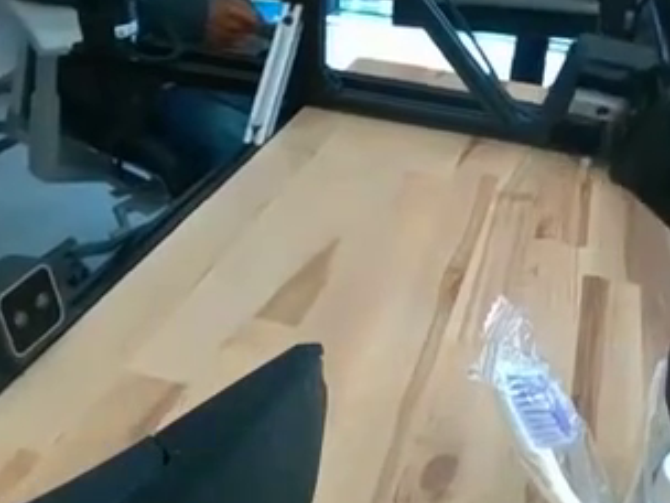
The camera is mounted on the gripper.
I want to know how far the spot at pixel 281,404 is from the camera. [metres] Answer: Close to 0.085 m.
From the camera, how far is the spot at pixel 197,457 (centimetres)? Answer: About 7.2 cm from the camera.
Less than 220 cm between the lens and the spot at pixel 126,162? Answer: yes
